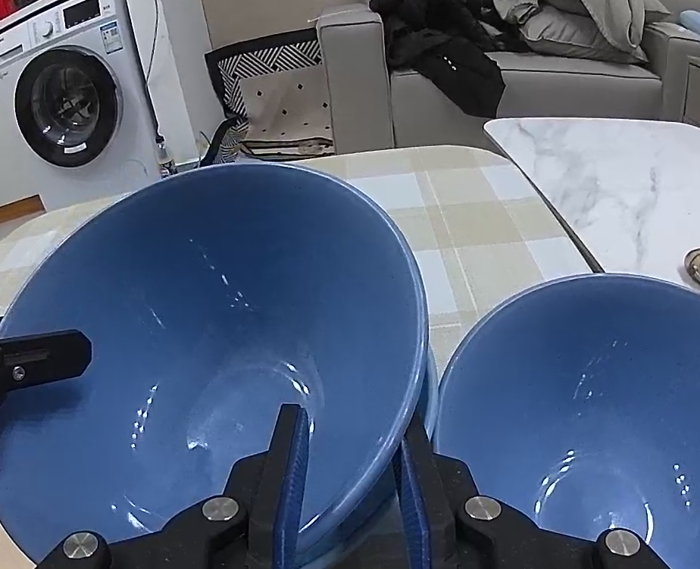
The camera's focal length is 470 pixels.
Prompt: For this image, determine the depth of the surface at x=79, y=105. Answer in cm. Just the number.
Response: 168.9

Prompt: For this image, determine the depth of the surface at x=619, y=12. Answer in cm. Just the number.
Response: 132.6

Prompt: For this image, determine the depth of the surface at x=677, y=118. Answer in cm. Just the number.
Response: 128.5

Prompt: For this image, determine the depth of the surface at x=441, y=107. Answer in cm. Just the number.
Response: 146.5

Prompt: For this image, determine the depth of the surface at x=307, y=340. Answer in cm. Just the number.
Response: 20.6

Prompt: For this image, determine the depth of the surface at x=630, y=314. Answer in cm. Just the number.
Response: 21.1

